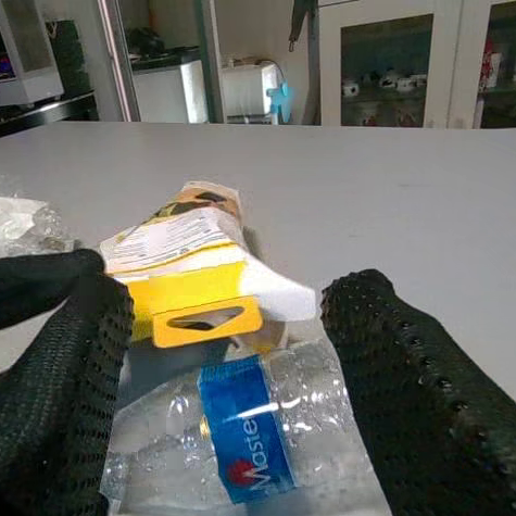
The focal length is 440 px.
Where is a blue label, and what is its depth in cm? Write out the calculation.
Pixel: (252, 464)
Endpoints: (212, 438), (275, 422)
Span in the image = √((275 − 212)² + (438 − 422)²) = 65 px
Physical span ≈ 2.2 cm
Depth = focal length × physical span ÷ span in the image = 440 × 2.2 ÷ 65 = 14.9 cm
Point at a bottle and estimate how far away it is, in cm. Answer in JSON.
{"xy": [183, 453], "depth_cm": 15.3}
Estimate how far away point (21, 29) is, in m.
1.272
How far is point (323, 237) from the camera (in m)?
0.328
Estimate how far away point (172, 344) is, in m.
0.182
